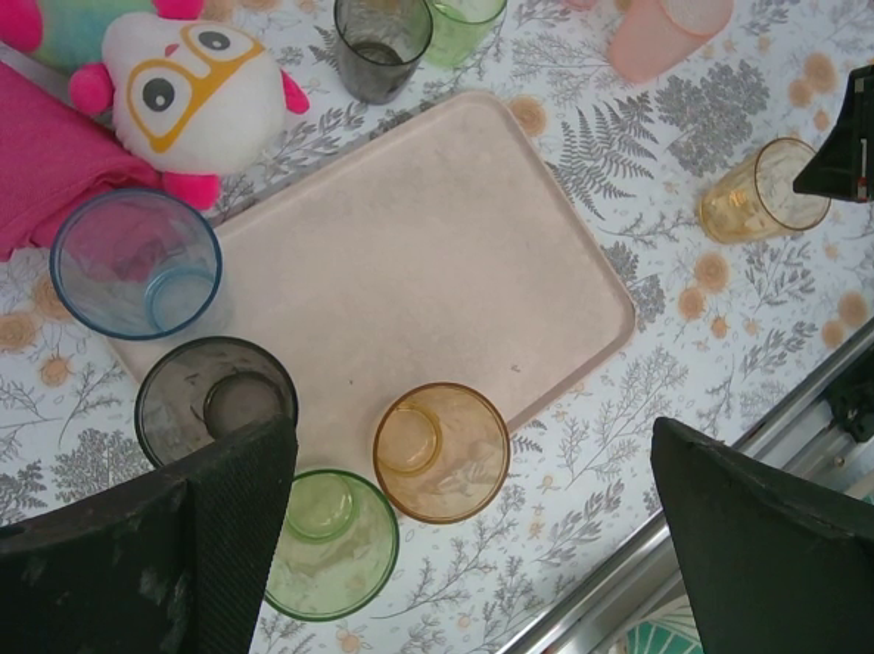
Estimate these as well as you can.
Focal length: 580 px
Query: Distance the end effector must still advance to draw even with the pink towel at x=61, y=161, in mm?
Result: 246mm along the approach axis.
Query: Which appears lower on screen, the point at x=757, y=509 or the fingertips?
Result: In the image, the point at x=757, y=509 appears lower than the fingertips.
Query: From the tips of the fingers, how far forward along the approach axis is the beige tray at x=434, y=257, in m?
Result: Approx. 0.301m.
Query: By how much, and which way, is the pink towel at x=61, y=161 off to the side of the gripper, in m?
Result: Estimate: 0.265m left.
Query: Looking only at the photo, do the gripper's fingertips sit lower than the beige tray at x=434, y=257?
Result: Yes.
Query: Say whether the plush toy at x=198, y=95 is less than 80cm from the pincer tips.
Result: Yes.
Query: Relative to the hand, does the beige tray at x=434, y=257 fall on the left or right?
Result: Easy: left.
